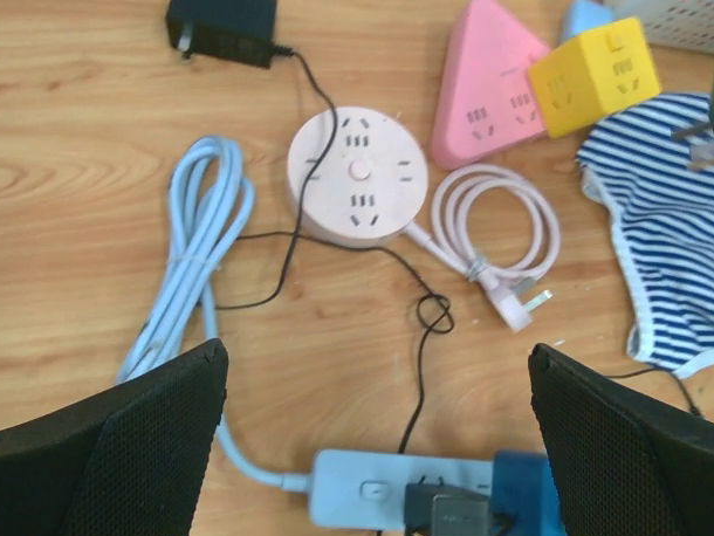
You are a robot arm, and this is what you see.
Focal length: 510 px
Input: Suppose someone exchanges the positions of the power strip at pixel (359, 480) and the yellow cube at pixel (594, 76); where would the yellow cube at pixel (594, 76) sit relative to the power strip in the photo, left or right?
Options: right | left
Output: left
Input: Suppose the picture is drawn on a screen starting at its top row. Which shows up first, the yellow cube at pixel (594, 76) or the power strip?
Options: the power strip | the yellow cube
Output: the yellow cube
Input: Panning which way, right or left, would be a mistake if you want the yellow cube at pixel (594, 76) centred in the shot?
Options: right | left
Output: left
